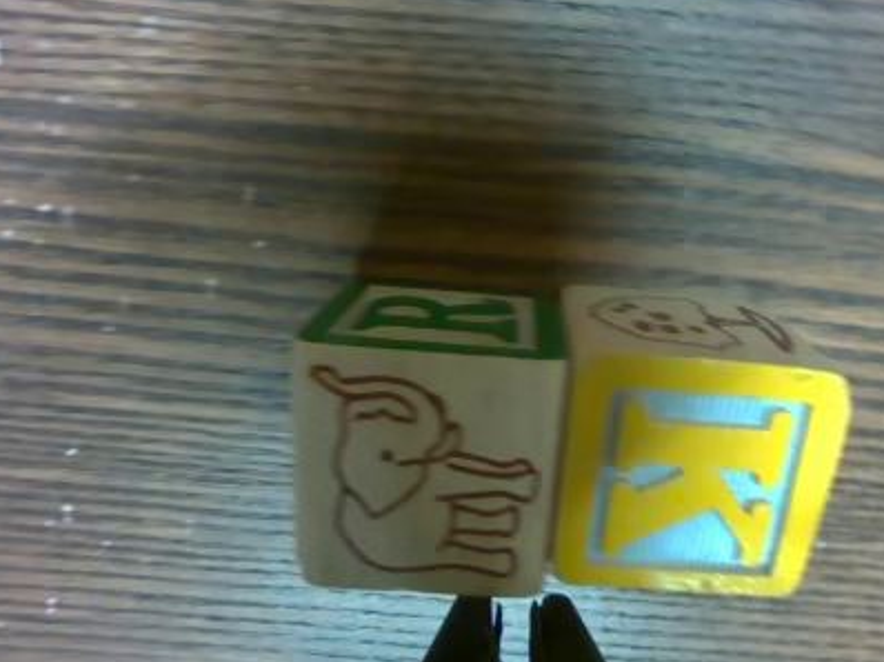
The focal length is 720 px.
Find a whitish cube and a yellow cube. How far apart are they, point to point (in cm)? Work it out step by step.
Whitish cube: pixel (429, 463), depth ≈ 7.9 cm
Yellow cube: pixel (705, 476), depth ≈ 8.0 cm
Difference in the image plane ≈ 3.0 cm
Depth difference = 8.0 - 7.9 = 0.1 cm
Total distance = √(difference in the image plane² + depth difference²) = √(3.0² + 0.1²) = 3.0 cm
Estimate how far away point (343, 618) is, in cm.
12.2
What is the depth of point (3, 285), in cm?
10.2
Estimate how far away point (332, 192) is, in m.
0.099
